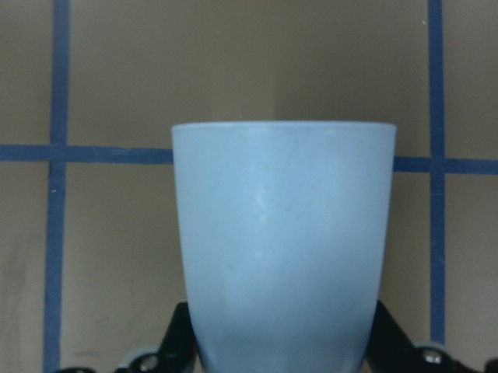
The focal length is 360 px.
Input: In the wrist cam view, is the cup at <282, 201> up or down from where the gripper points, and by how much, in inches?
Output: Go 2.4 inches up.
